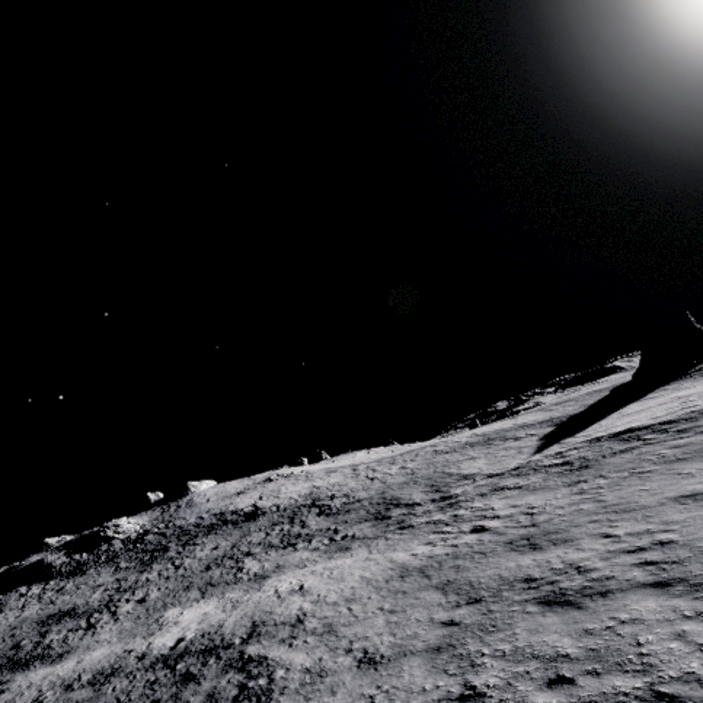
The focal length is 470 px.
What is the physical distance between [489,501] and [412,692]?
566 inches

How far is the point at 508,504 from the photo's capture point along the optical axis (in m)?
19.3

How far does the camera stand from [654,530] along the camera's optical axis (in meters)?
11.0

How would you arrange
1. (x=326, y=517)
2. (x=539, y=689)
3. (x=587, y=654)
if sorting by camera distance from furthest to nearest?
(x=326, y=517) → (x=587, y=654) → (x=539, y=689)

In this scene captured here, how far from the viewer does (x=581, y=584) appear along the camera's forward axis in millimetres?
9475

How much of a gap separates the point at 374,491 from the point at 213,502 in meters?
30.3

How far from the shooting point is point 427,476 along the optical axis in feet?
118

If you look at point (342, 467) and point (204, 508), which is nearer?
point (204, 508)

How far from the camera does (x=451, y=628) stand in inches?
379

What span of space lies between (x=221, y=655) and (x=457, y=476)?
74.0ft

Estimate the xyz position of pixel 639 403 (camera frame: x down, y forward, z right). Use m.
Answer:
(4.26, 35.65, 20.90)

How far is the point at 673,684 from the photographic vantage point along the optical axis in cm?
548

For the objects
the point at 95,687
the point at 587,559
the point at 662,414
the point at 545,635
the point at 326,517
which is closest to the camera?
the point at 545,635

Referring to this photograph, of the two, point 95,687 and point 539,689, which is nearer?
point 539,689

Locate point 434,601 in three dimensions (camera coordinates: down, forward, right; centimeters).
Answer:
(662, 1176, 212)

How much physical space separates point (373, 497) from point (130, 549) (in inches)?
1191

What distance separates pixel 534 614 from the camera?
8812 mm

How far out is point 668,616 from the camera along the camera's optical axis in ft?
23.1

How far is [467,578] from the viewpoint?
12.5 meters

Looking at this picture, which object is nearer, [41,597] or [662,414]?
[662,414]

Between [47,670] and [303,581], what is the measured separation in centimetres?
1377

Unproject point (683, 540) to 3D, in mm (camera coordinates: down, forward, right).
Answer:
(3984, 9785, 6743)

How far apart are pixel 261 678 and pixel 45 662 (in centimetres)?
1937
